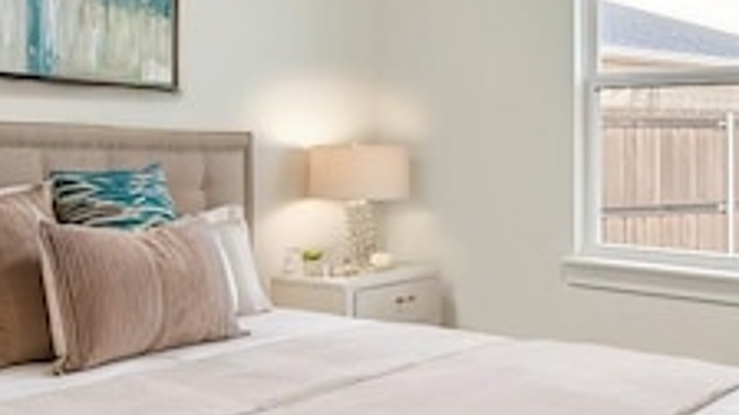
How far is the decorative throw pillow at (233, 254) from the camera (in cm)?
306.7
